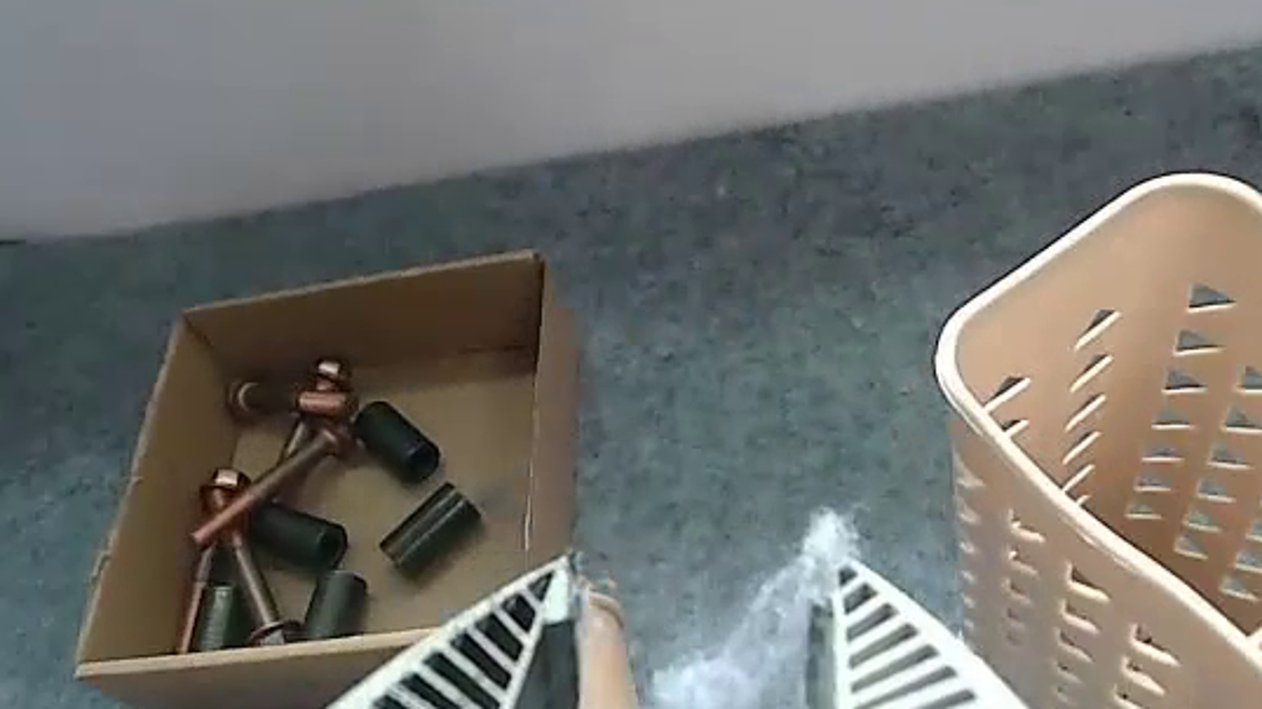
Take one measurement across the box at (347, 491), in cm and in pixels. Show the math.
Physical size ≈ 16.4 cm
Opposite edges: (110, 530), (573, 455)
Size in the image = √((573 − 110)² + (530 − 455)²) = 469 px
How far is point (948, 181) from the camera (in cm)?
43.3
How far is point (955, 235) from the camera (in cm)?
41.7
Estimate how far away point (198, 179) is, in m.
0.52
